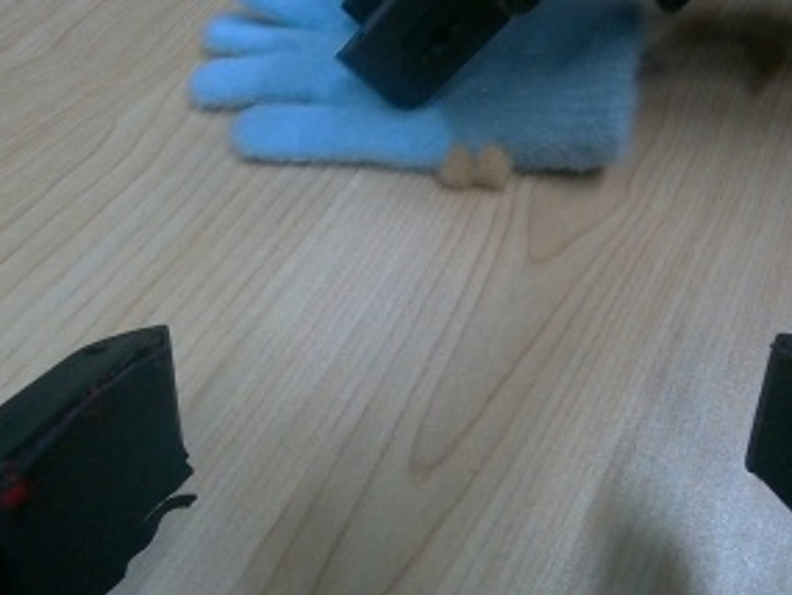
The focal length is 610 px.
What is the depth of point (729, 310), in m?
0.136
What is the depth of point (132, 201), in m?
0.161
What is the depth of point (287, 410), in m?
0.127
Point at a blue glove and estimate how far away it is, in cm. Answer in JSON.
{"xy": [532, 107], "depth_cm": 15.2}
